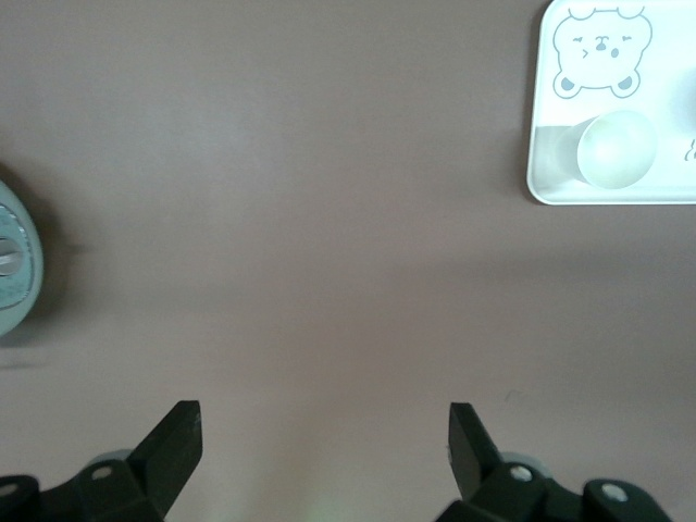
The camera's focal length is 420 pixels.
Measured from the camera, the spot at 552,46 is 0.452m away.
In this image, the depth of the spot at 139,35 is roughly 0.468m.
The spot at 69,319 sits 0.560m from the camera.
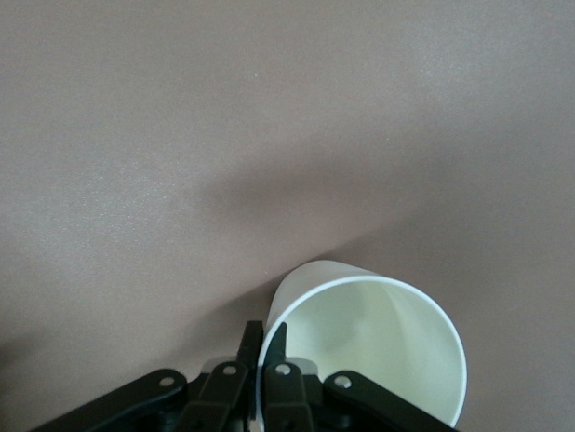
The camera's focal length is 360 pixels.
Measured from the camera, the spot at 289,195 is 0.205m away.
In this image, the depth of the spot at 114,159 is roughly 0.195m.
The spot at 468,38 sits 0.209m from the camera.
